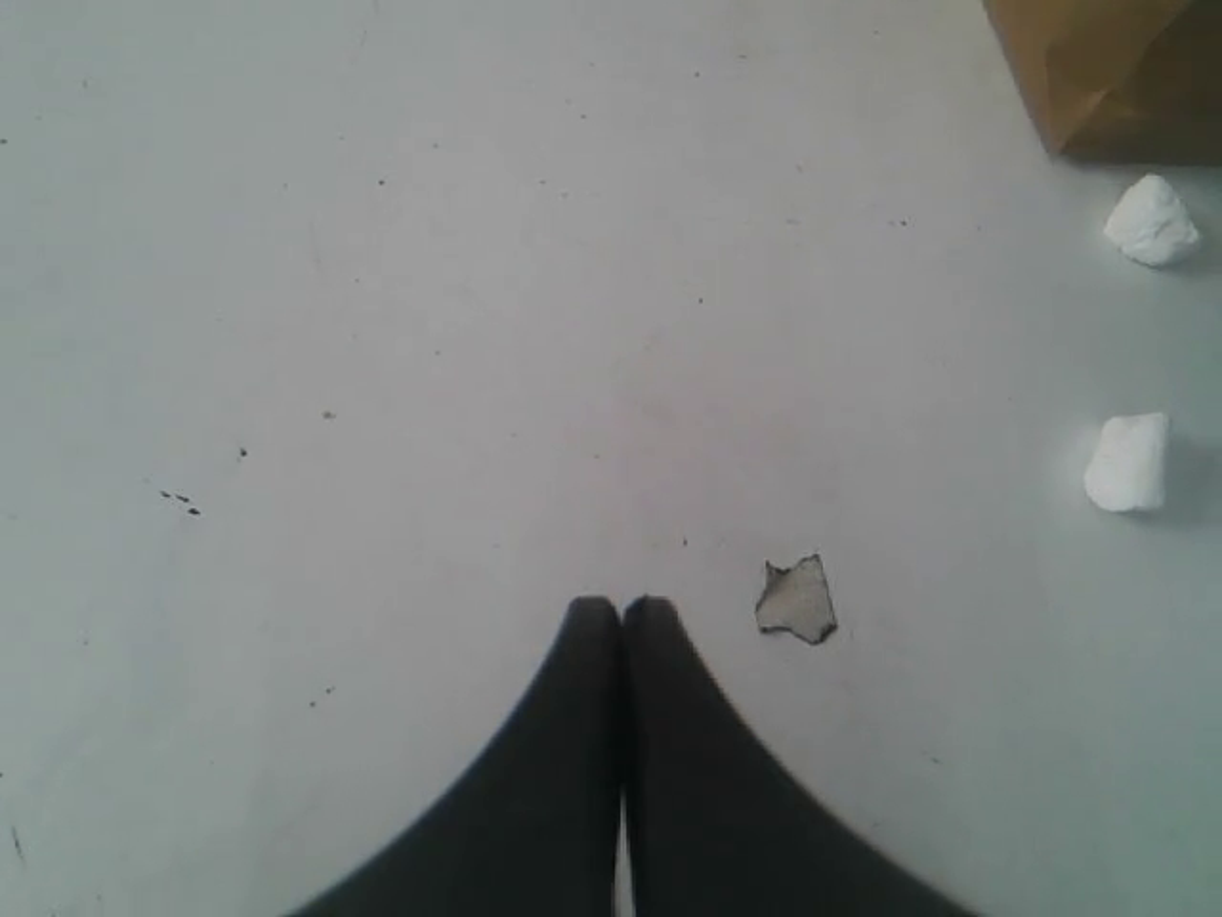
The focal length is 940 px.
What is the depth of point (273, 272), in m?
0.228
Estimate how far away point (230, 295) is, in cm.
22.3
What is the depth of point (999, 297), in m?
0.283
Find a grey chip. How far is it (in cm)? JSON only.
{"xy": [797, 598], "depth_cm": 22.3}
